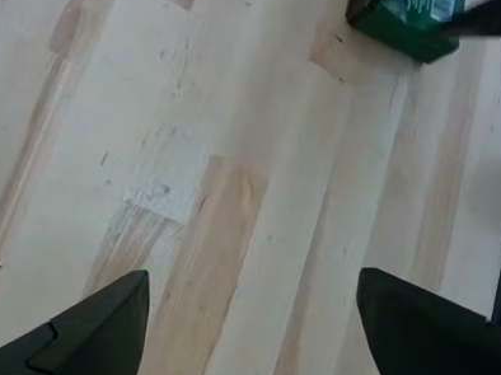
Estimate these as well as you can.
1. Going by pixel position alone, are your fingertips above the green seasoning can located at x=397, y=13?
no
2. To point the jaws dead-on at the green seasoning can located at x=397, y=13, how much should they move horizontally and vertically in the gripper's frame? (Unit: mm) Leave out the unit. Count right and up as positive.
(114, 90)
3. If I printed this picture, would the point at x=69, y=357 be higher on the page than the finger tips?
no
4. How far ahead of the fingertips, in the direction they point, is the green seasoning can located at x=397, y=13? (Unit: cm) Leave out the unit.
22.0
